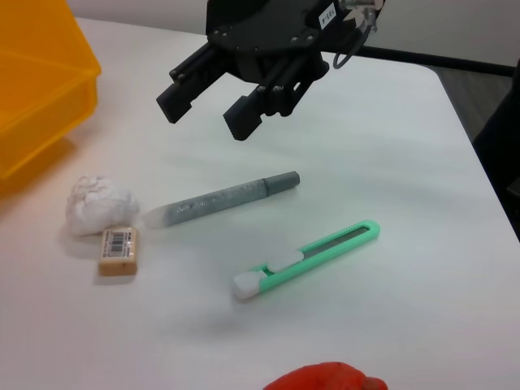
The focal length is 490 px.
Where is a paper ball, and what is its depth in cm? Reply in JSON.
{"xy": [98, 203], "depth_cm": 32.1}
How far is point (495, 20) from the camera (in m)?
2.618
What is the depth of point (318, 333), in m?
0.289
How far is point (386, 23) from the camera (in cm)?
266.1
